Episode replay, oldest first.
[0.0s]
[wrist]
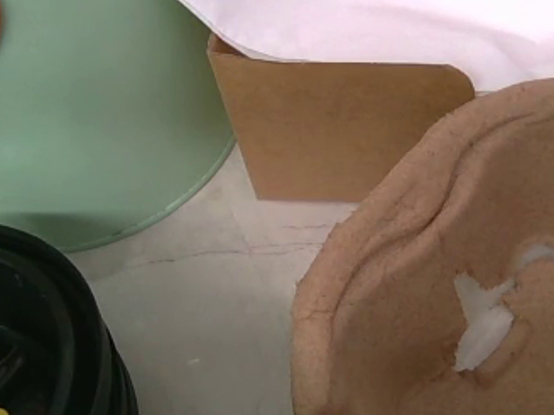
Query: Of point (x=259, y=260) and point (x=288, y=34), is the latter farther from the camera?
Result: No.
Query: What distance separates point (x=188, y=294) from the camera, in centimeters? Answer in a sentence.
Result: The camera is separated from point (x=188, y=294) by 18.6 centimeters.
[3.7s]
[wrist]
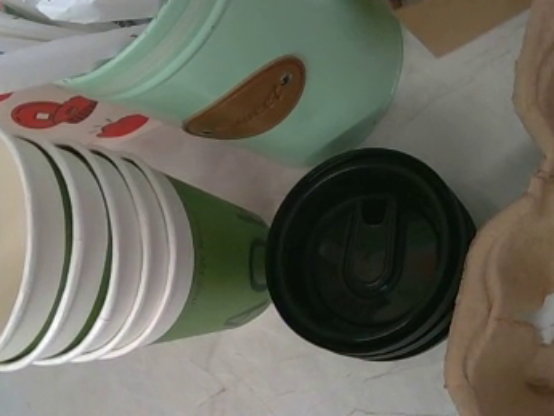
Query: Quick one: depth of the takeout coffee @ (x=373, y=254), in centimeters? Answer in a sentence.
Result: The distance from the camera to the takeout coffee @ (x=373, y=254) comes out to 29.1 centimeters.
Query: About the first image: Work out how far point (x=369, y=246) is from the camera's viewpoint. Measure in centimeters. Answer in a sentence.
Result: The range from the camera to point (x=369, y=246) is 12.5 centimeters.
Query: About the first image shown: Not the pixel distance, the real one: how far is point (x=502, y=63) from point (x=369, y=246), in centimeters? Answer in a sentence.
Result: From point (x=502, y=63) to point (x=369, y=246) it is 5.5 centimeters.
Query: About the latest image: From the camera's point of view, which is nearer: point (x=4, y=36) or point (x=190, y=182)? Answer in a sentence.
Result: When point (x=4, y=36) and point (x=190, y=182) are compared by distance to the camera, the closer is point (x=4, y=36).
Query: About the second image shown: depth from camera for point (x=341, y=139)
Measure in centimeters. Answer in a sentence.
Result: The camera depth at point (x=341, y=139) is 31.9 centimeters.
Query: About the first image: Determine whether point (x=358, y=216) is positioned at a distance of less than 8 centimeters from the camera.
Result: No.
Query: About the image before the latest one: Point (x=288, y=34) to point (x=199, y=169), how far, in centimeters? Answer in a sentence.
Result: The real-world distance between point (x=288, y=34) and point (x=199, y=169) is approximately 6.0 centimeters.
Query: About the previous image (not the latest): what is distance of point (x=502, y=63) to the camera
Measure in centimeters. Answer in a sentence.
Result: The distance from the camera to point (x=502, y=63) is 14.3 centimeters.
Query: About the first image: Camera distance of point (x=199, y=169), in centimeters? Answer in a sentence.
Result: The range from the camera to point (x=199, y=169) is 20.3 centimeters.
